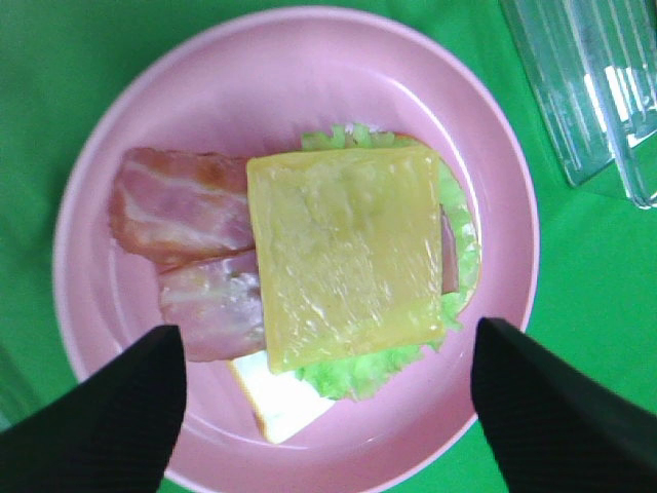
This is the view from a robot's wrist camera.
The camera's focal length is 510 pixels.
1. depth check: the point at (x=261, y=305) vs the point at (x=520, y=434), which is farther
The point at (x=261, y=305) is deeper.
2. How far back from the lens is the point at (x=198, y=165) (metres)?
About 0.192 meters from the camera.
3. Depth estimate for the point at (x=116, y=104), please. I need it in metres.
Around 0.174 meters.
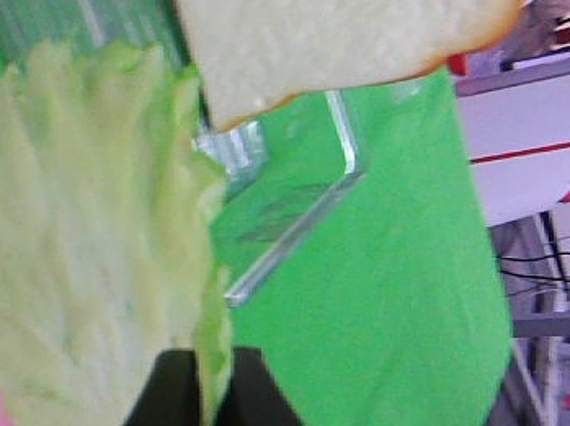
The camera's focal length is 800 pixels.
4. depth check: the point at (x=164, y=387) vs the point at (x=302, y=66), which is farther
The point at (x=302, y=66) is deeper.
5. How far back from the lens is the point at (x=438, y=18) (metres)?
About 0.291 meters from the camera.
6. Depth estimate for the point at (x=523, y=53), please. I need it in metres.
Around 4.179 meters.
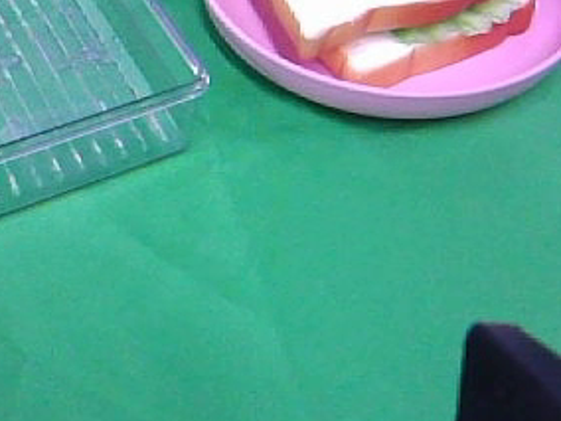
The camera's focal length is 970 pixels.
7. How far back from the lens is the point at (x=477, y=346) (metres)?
About 0.121 meters from the camera.
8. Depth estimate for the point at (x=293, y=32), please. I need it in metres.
Around 0.487 meters.
